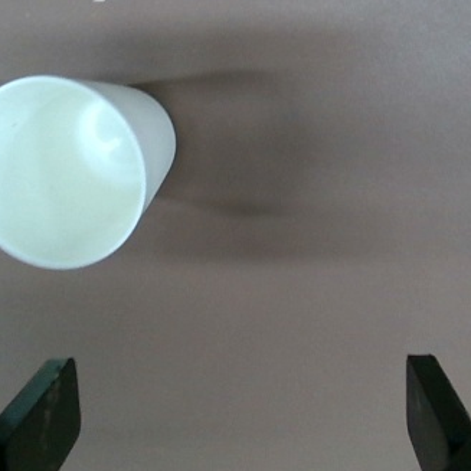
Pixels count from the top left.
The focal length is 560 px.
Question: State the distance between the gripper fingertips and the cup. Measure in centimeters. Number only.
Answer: 16.5

